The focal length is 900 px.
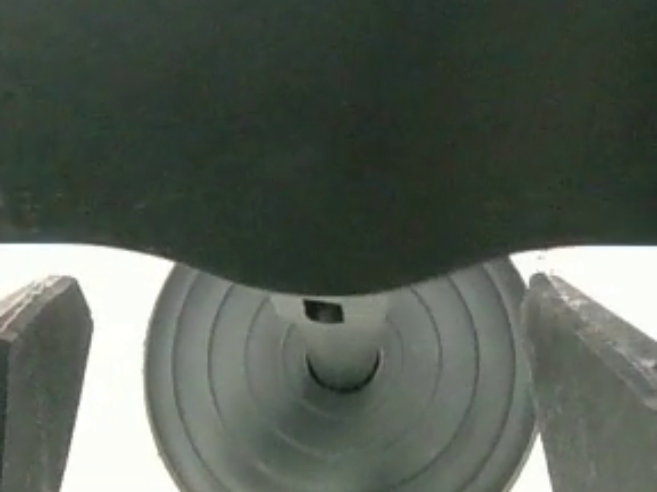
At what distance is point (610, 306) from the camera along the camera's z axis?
0.26 metres

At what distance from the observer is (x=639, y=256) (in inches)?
10.48

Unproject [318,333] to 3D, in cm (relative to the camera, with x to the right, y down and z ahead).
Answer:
(-0.3, 2.2, 22.8)

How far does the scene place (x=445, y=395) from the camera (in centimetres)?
25.2

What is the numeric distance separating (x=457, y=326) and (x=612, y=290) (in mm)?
49

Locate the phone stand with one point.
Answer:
[329, 42]

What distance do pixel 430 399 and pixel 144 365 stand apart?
0.08 m

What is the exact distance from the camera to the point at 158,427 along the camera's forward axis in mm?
257

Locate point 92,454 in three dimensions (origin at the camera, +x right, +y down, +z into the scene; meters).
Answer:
(-0.066, 0.058, 0.256)

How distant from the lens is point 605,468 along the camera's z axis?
0.10m

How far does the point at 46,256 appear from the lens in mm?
271

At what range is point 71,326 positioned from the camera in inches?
5.52

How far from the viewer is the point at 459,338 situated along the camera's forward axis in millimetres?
256
